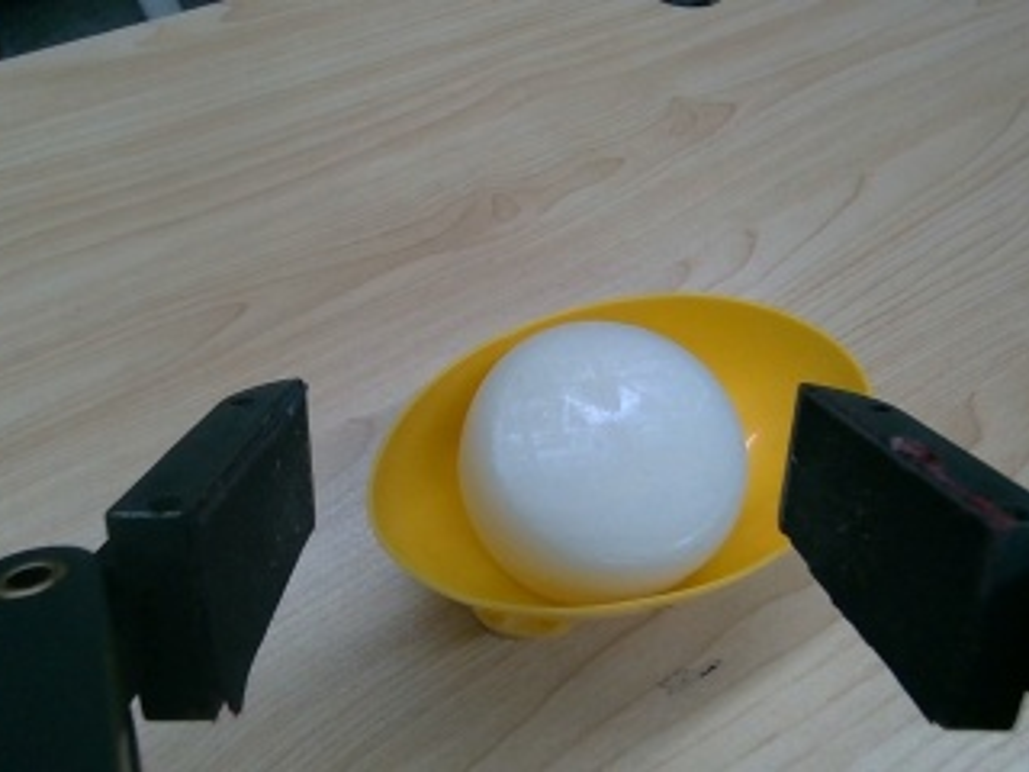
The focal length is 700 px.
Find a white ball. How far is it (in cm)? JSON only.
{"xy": [606, 461], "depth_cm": 14.9}
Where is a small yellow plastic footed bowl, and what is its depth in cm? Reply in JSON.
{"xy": [766, 352], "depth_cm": 18.7}
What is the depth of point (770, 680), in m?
0.19
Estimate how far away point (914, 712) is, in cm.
18.8
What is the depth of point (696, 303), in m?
0.19
